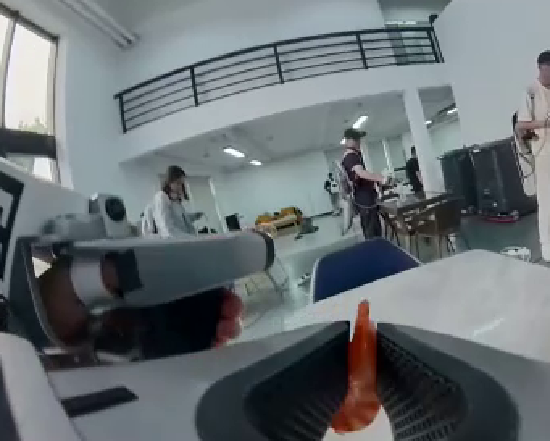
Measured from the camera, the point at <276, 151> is 567.6 centimetres away.
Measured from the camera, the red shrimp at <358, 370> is 9.5 centimetres away.
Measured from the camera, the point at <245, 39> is 373.0 centimetres away.
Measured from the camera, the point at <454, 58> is 265.9 centimetres away.
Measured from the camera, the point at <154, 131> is 427.9 centimetres away.
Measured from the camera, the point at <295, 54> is 363.9 centimetres away.
